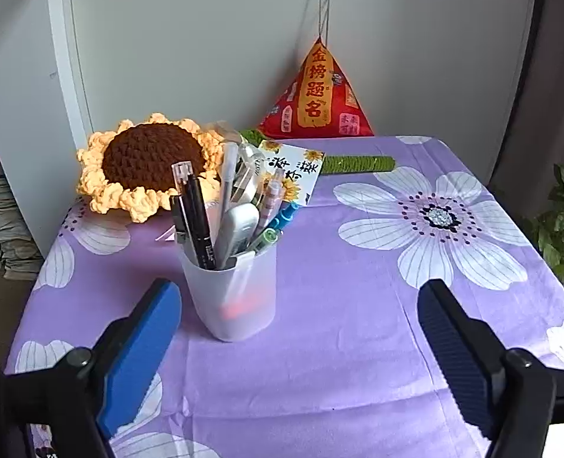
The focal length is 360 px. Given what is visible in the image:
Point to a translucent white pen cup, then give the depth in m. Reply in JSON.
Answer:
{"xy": [234, 298], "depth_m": 0.262}

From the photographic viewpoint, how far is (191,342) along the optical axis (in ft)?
0.975

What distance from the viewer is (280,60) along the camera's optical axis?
0.674 metres

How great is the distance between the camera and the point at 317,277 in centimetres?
35.8

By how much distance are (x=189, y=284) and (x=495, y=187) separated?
104.5cm

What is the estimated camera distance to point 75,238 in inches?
15.32

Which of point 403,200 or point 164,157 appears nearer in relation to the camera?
point 164,157

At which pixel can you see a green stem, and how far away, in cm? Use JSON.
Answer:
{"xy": [355, 163], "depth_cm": 48.9}

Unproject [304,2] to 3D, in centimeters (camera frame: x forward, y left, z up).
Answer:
(59.7, -4.0, 43.4)

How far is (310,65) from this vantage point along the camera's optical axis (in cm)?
61.4

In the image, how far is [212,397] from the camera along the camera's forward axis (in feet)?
0.850

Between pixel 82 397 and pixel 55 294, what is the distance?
32.5cm

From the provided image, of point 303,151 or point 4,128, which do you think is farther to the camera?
point 4,128

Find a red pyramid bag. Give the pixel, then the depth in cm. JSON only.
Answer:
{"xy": [317, 99], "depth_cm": 60.3}

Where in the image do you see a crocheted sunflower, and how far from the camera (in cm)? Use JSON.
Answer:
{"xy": [149, 163], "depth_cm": 39.2}

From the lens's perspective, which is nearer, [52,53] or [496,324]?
[496,324]

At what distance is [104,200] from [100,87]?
1.420 ft

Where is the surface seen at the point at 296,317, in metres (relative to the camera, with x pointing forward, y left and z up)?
(0.321, -0.013, -0.081)

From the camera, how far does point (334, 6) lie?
0.609m

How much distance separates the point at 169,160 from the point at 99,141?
13.8 cm

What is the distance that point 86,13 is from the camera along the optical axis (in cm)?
54.5

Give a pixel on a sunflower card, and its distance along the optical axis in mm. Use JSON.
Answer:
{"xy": [296, 172], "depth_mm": 452}

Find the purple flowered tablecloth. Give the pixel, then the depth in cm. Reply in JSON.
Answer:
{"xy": [361, 393], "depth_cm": 26.2}
